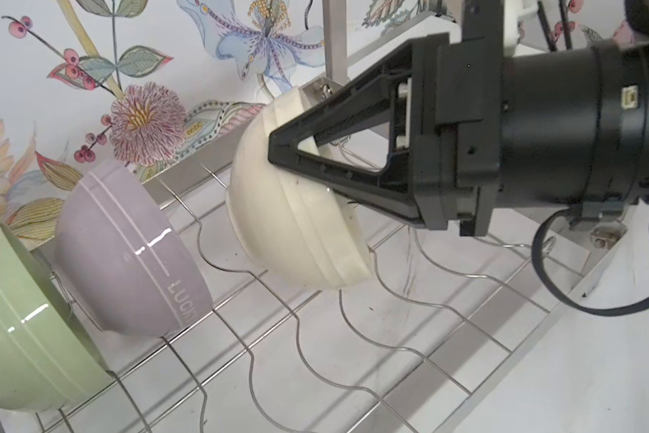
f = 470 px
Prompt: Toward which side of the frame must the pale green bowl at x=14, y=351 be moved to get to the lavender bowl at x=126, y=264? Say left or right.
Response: Right.

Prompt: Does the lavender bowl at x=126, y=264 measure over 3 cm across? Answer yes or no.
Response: Yes.

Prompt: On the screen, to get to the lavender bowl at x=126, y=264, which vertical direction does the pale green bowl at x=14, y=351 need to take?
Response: Up.

